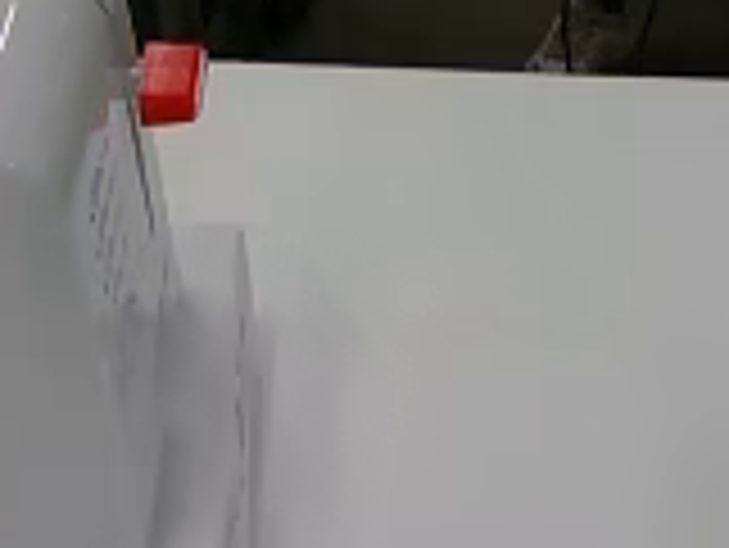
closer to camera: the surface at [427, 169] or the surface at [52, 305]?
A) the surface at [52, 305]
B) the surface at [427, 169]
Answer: A
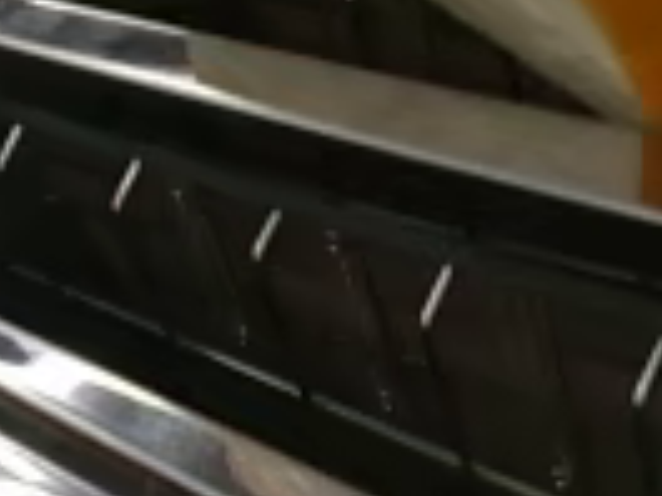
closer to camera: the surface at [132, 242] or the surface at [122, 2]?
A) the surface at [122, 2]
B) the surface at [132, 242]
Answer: B
